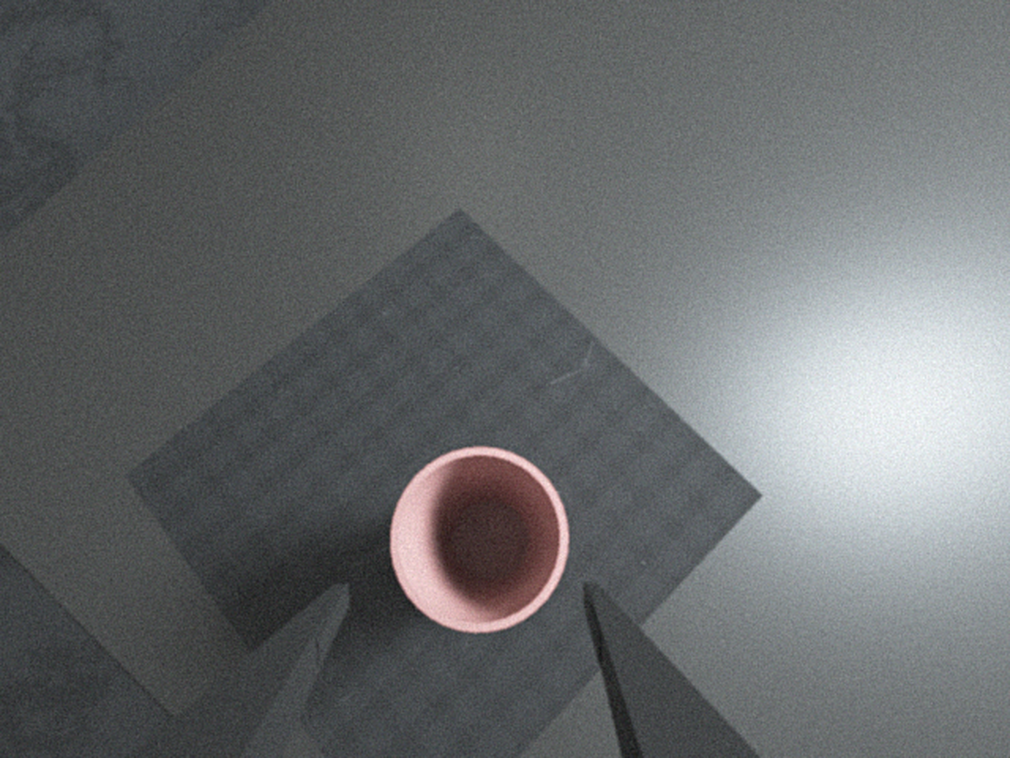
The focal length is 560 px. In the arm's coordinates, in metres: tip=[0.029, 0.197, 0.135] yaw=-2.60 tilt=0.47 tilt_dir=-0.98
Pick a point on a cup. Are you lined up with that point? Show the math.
Cup: pixel (478, 539)
Going straight down, the gripper lands at: (492, 570)
Error right in the image ≈ -0.008 m
Error up in the image ≈ 0.016 m
Image right, in the arm's axes = (cos(yaw), sin(yaw)) = (cos(-2.60), sin(-2.60)) = (-0.857, -0.516)
Image up, in the arm's axes = (-sin(yaw), cos(yaw)) = (0.516, -0.857)
Move = error right × image right + error up × image up = -0.008 × (-0.857, -0.516) + 0.016 × (0.516, -0.857) = (0.015, -0.010) m
New position = tip + move = (0.029, 0.197) + (0.015, -0.010) = (0.044, 0.187) m
Length of the move = √(0.015² + (-0.010)²) = 0.018 m
Lined up (within 0.02 m)? 0.018 < 0.02, so yes
